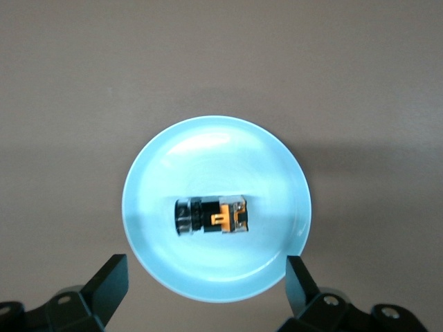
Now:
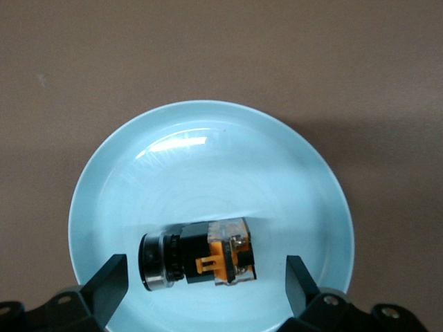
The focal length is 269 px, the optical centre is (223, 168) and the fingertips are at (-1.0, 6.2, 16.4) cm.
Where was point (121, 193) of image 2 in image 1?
[159, 172]
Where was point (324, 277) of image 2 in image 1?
[290, 240]
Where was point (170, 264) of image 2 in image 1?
[194, 218]
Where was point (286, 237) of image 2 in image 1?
[269, 212]
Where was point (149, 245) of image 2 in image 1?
[181, 206]
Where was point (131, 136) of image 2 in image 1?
[171, 135]
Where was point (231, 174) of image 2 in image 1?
[236, 166]
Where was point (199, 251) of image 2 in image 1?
[213, 211]
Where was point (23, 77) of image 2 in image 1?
[97, 88]
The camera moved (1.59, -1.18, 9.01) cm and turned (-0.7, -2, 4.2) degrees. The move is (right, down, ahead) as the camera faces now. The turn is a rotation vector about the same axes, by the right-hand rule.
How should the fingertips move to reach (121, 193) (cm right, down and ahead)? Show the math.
Match in image 1: (159, 172)
Lens distortion: small
Without the rotation = (159, 172) rotated by (0.7, 2, -4.2) degrees = (169, 173)
Disparity in x = 169 - 121 = 48 px
Pixels from centre = 169 - 223 = -54 px
Depth = (focal length * move right - pixels from centre * move ahead) / disparity = (269 * 1.59 - (-54) * 9.01) / 48 = (427.71 - (-486.54)) / 48 = 914.25 / 48 = 19.0 cm
Right of the camera = (x - centre x) * depth / focal length = (121 - 223) * 19.0 / 269 = -7.2 cm
Down from the camera = (y - centre y) * depth / focal length = (193 - 168) * 19.0 / 269 = 1.8 cm
From the fingertips = (right, down, depth) - fingertips = (-7.2, 1.8, 19.0) - (-1.0, 6.2, 16.4) = (-6.2, -4.4, 2.6) cm
If I closed now, would that point be between the fingertips? no
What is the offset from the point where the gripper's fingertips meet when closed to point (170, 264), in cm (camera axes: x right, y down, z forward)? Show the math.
Match in image 1: (194, 218)
Lens distortion: small
Without the rotation = (194, 218) rotated by (0.7, 2, -4.2) degrees = (207, 216)
Disparity in y = 216 - 264 = -48 px
Pixels from centre = 216 - 168 = 48 px
Depth = (focal length * move down - pixels from centre * move ahead) / disparity = (269 * (-1.18) - 48 * 9.01) / (-48) = (-317.42 - 432.48) / (-48) = -749.9 / (-48) = 15.6 cm
Right of the camera = (x - centre x) * depth / focal length = (170 - 223) * 15.6 / 269 = -3.1 cm
Down from the camera = (y - centre y) * depth / focal length = (264 - 168) * 15.6 / 269 = 5.6 cm
From the fingertips = (right, down, depth) - fingertips = (-3.1, 5.6, 15.6) - (-1.0, 6.2, 16.4) = (-2.1, -0.6, -0.8) cm
If I closed now, would that point be between the fingertips? maybe
